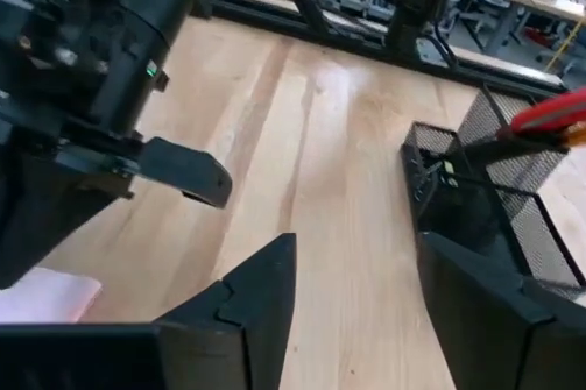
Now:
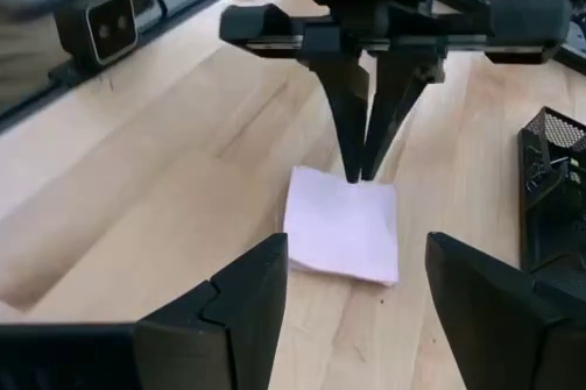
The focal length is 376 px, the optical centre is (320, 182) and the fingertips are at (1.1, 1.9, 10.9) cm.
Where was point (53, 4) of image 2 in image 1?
out of view
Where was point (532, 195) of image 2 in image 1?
[420, 204]
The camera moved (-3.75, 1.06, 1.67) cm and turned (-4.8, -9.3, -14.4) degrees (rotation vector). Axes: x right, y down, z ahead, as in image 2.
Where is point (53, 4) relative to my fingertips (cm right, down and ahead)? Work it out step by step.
Same point in image 1: out of view, so can't triangulate
Depth by eye ≈ 24.1 cm
Right of the camera ≈ -17.4 cm
Down from the camera ≈ -11.6 cm
Offset = (right, down, depth) − fingertips = (-17.4, -11.6, 24.1) − (1.1, 1.9, 10.9) = (-18.5, -13.5, 13.2) cm
Is that point where the fingertips would close? no
